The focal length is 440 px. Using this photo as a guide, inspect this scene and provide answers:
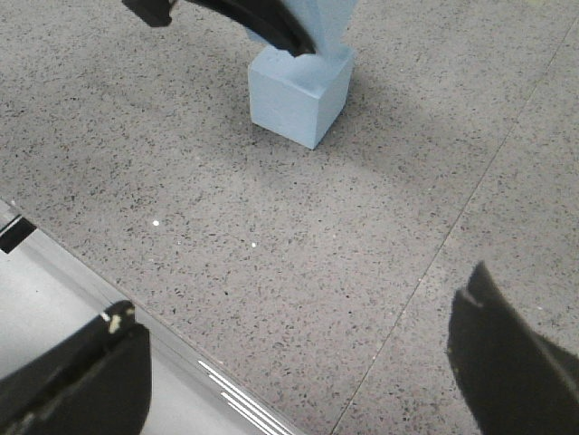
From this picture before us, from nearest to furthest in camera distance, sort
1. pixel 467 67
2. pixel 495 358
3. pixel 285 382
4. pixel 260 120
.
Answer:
pixel 495 358, pixel 285 382, pixel 260 120, pixel 467 67

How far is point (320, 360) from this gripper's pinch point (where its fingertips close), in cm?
17.4

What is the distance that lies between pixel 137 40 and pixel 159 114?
0.321 ft

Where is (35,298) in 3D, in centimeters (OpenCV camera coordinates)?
(-63.0, 22.9, 112.9)

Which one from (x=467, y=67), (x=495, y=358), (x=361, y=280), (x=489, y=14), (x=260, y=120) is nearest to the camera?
(x=495, y=358)

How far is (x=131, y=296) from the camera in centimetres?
29.7

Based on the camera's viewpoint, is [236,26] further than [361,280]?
Yes

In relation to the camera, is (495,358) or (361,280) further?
(361,280)

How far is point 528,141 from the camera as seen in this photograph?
371 mm

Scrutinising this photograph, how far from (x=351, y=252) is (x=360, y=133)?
0.360 feet

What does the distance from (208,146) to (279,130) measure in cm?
5.9

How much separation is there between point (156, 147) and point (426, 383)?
0.260m

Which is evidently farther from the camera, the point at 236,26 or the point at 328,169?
the point at 236,26

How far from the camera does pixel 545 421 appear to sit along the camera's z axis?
7.5 centimetres

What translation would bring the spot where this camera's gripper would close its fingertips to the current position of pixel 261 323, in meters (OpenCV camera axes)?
(-0.020, 0.044, 0.172)

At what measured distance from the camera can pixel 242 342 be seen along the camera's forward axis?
0.926 ft

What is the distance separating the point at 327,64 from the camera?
0.320 meters

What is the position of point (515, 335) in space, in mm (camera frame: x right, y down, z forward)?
(45, 25, 88)

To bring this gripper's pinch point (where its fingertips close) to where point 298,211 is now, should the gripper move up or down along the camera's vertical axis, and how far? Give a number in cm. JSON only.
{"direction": "up", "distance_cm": 2.9}

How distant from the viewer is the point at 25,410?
0.225ft

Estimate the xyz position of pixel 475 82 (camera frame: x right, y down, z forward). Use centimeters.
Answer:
(17.0, -11.3, 40.5)

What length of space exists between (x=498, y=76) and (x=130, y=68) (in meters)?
0.333

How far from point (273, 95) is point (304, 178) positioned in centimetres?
6.7

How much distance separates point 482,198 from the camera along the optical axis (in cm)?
34.1

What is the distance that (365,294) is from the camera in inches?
11.82

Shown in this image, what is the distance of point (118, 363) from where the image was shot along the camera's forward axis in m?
0.099

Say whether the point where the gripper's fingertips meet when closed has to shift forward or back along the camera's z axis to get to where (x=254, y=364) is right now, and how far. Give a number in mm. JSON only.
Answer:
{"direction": "forward", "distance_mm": 159}
